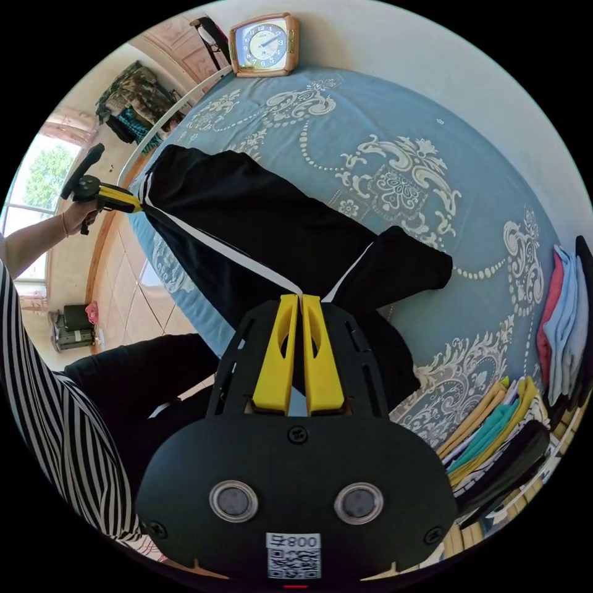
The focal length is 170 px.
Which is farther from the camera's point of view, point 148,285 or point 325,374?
point 148,285

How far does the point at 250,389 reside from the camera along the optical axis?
0.063 meters

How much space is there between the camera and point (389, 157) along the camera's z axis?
0.741ft

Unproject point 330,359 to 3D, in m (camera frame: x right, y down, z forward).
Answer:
(0.016, 0.027, 0.076)

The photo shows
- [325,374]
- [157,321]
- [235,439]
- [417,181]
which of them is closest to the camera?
[235,439]

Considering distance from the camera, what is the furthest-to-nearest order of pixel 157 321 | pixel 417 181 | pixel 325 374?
pixel 157 321 > pixel 417 181 > pixel 325 374

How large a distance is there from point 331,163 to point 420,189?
0.166 meters

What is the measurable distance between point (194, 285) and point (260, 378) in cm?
32.0

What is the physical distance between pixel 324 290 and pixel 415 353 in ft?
0.574

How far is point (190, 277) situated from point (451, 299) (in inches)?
18.59

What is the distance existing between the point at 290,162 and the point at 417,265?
0.968ft

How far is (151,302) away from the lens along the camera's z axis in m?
1.120

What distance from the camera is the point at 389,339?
0.226 metres

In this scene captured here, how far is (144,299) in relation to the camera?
114.4cm

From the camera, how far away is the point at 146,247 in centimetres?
37.1

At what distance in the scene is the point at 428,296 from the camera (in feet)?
0.720

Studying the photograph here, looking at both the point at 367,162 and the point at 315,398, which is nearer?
the point at 315,398

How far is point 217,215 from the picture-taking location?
269 millimetres

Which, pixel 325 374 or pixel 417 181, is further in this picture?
pixel 417 181

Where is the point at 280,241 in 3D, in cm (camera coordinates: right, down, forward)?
(-2.4, -9.1, 25.8)

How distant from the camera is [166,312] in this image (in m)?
1.072

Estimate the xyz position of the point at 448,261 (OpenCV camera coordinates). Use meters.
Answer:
(0.238, -0.061, 0.202)

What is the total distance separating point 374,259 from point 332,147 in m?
0.243
